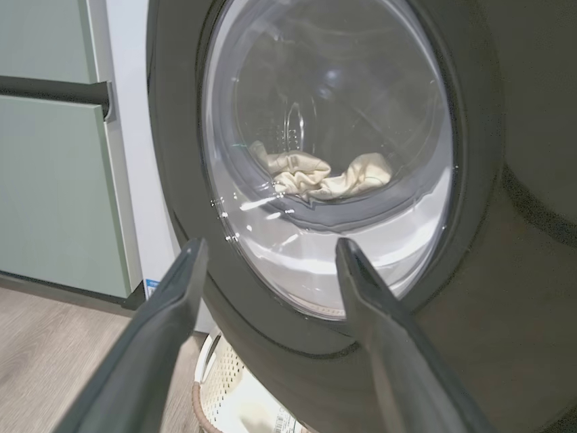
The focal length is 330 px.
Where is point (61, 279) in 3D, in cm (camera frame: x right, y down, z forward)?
(-45.4, 12.7, 63.9)

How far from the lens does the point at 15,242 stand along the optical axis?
603 mm

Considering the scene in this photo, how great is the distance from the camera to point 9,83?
437mm

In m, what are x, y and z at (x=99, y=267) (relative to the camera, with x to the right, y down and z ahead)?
(-0.355, 0.096, 0.607)

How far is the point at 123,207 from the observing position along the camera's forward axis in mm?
531

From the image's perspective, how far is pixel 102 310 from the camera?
2.402 feet

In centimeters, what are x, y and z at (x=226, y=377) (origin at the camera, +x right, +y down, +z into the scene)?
(-10.5, 27.1, 56.5)

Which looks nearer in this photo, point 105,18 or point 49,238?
point 105,18

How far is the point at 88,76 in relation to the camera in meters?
0.414

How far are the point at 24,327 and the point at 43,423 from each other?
0.771 ft

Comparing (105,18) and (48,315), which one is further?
(48,315)

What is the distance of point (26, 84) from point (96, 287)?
388 mm

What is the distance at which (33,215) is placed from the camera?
1.829ft

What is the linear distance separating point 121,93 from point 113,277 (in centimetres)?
36.0

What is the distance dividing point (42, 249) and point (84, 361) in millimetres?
232

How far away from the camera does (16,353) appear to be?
0.619m

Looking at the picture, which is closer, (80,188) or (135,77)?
(135,77)

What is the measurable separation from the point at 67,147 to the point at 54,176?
6.7cm

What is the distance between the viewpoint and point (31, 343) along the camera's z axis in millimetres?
642

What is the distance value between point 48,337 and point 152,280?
0.280 m

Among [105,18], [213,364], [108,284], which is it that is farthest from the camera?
[108,284]

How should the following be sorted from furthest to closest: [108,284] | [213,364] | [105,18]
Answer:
1. [108,284]
2. [213,364]
3. [105,18]

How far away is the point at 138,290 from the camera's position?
0.665 m
